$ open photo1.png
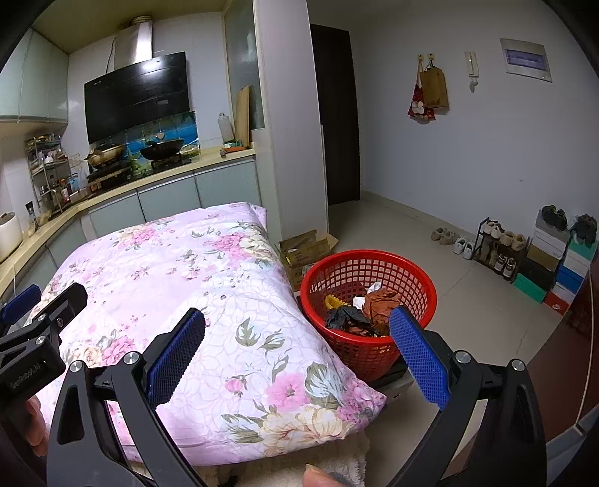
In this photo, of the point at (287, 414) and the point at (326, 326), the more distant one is the point at (326, 326).
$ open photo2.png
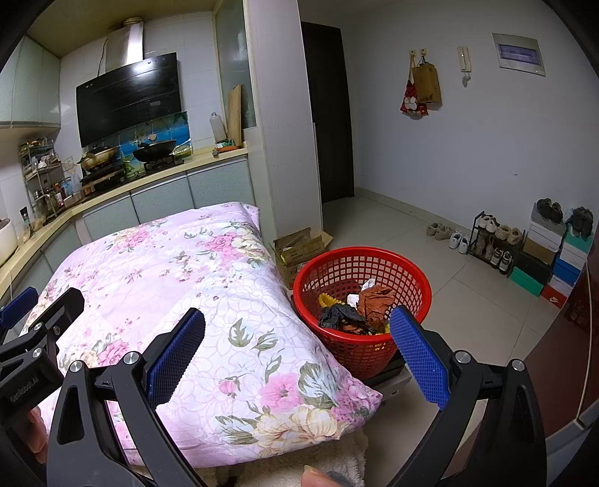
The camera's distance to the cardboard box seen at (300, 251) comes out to 1.26 meters.
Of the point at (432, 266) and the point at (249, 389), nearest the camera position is the point at (249, 389).
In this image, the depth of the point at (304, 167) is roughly 1.23 meters.
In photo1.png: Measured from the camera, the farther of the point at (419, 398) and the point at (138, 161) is the point at (138, 161).
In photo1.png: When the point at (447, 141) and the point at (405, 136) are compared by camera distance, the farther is the point at (405, 136).
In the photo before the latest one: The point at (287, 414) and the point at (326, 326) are 0.12 meters apart.
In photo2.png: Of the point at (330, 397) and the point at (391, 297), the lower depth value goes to the point at (330, 397).
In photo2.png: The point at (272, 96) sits 0.98 meters from the camera.
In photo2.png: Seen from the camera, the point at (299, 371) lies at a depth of 0.20 meters.
